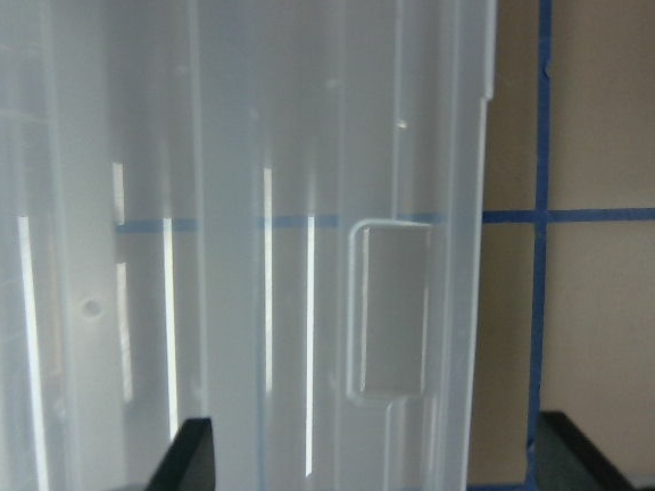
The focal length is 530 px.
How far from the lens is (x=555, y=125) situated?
1.344 feet

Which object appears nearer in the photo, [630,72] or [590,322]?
[630,72]

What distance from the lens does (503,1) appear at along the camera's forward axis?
0.393 metres

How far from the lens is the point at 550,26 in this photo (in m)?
0.397

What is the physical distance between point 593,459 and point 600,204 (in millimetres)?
352

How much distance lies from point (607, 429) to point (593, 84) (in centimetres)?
28.9

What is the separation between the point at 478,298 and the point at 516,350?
0.185 feet

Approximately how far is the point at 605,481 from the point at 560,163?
1.141ft

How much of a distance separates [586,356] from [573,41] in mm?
254

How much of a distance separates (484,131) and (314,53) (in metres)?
0.144

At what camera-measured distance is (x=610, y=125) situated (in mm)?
411

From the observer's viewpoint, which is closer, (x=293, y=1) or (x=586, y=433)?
(x=293, y=1)

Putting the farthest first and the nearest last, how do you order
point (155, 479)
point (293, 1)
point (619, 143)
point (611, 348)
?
point (611, 348) → point (619, 143) → point (293, 1) → point (155, 479)

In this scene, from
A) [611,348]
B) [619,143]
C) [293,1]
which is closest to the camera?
[293,1]

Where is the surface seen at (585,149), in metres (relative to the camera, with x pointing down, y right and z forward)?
(-0.076, 0.203, 0.413)

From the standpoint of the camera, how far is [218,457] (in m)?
0.445

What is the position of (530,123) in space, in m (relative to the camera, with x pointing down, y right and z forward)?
(-0.095, 0.158, 0.409)

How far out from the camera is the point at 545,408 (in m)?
0.448

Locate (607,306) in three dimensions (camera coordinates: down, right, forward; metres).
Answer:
(0.050, 0.232, 0.435)

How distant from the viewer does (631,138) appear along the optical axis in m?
0.413

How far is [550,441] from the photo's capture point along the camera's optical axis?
0.444 ft

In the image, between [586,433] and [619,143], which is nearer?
[619,143]

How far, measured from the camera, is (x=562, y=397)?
1.468 feet
